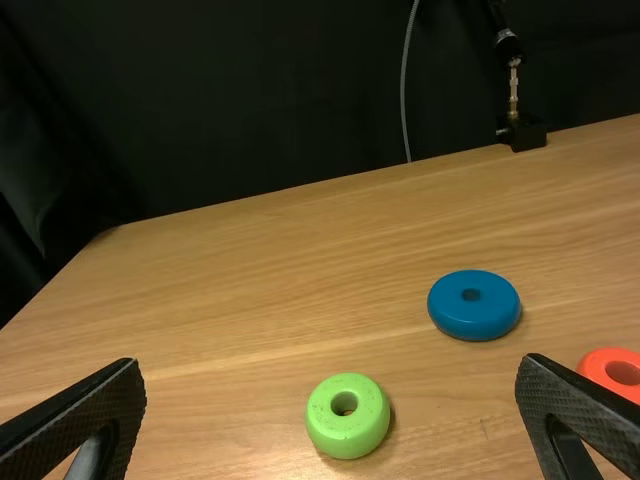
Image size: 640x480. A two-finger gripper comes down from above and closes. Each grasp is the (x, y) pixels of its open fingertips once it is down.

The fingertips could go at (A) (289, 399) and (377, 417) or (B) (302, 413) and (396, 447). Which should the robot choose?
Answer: B

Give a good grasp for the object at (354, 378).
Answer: [[292, 440], [406, 403]]

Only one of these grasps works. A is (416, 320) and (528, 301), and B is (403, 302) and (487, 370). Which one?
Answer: A

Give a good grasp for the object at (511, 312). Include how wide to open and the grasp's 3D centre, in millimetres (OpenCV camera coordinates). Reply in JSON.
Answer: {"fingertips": [[414, 309], [535, 311]], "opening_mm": 88, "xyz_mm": [115, 56, 300]}

